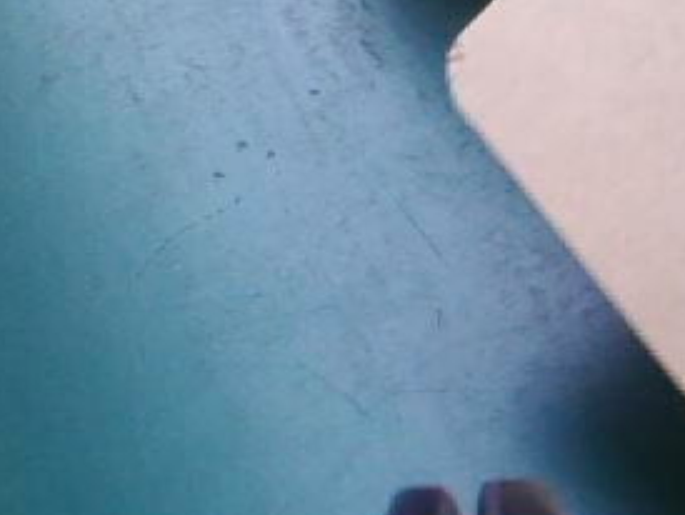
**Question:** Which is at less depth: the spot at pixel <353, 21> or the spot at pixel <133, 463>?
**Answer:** spot at pixel <133, 463>

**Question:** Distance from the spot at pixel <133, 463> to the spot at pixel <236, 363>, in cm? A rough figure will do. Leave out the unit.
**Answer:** 3

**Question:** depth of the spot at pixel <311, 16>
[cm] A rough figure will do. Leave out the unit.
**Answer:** 40

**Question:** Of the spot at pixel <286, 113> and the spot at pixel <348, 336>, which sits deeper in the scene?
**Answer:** spot at pixel <286, 113>

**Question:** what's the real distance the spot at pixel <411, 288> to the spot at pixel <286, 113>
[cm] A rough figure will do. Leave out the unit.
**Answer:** 8

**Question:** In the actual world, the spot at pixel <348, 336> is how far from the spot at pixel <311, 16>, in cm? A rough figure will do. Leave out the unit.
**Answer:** 13

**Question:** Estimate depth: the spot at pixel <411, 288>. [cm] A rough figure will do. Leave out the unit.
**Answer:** 32

